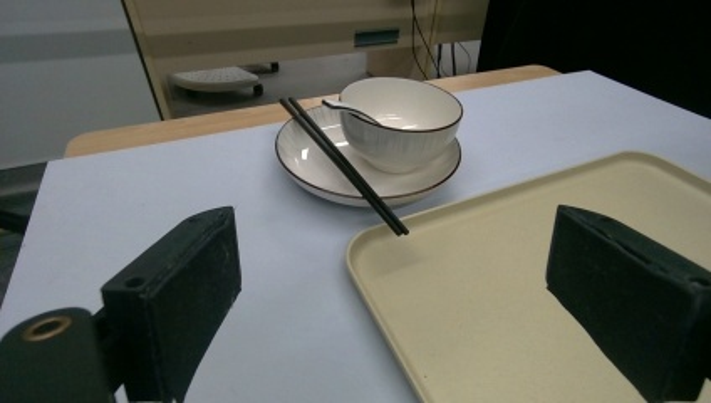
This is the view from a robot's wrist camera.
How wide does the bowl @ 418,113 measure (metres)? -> 0.099 metres.
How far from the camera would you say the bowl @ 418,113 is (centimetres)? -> 37.7 centimetres.
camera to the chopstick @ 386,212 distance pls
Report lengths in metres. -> 0.268 metres.
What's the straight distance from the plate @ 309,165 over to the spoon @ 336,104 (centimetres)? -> 9.3 centimetres.
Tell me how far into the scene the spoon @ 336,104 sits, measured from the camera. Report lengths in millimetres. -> 284 millimetres.
